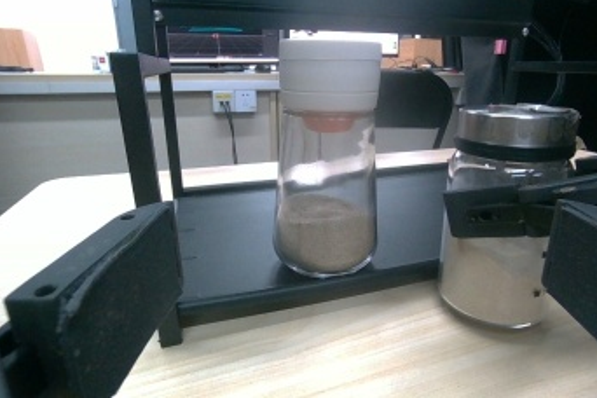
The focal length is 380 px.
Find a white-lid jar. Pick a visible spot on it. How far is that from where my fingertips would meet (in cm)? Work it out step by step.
Where the fingertips would meet: pixel (356, 215), depth: about 11.4 cm
White-lid jar: pixel (325, 154), depth: about 23.6 cm
Forward = object depth - fingertip depth = 23.6 - 11.4 = 12.2 cm
Right of the fingertips: about -0.9 cm
Down from the fingertips: about -2.9 cm
Distance = sqrt(forward^2 + right^2 + down^2) = sqrt(12.2^2 + (-0.9)^2 + (-2.9)^2) = 12.6 cm
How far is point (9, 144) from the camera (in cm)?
142.0
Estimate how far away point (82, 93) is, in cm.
145.2
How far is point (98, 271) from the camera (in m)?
0.063
